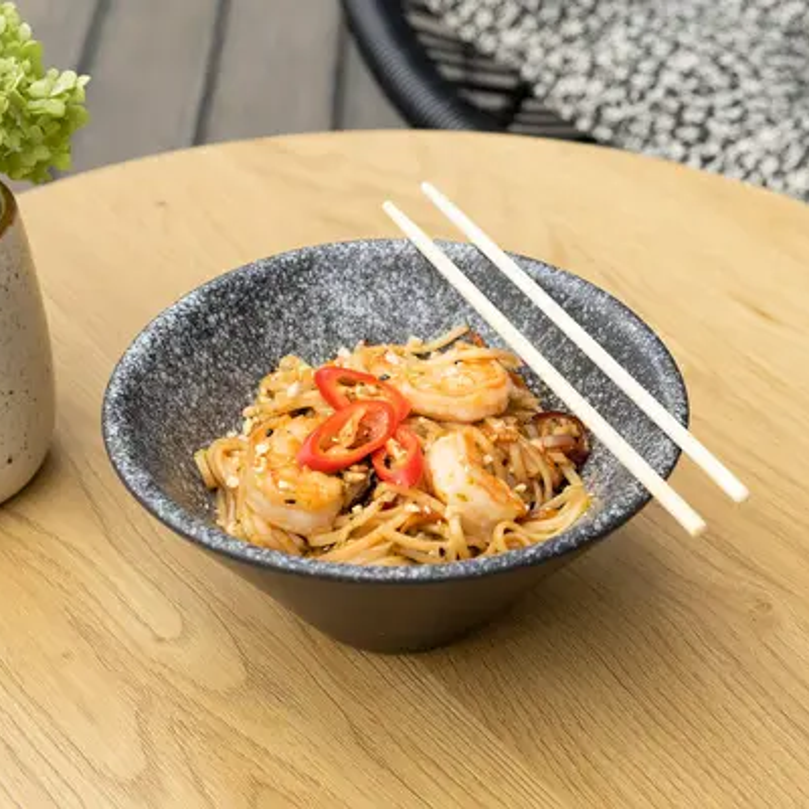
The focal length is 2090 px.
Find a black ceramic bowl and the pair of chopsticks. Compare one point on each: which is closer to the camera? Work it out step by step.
Black ceramic bowl: at (314, 326), depth ≈ 83.5 cm
Pair of chopsticks: at (557, 377), depth ≈ 73.8 cm
Compare the depths: 73.8 < 83.5
Closer: pair of chopsticks
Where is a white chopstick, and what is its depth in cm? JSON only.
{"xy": [549, 375], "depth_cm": 74.1}
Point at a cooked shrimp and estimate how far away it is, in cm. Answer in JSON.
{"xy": [443, 381], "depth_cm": 76.5}
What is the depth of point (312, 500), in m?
0.72
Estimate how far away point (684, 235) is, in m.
0.95
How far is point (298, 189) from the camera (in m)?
0.99
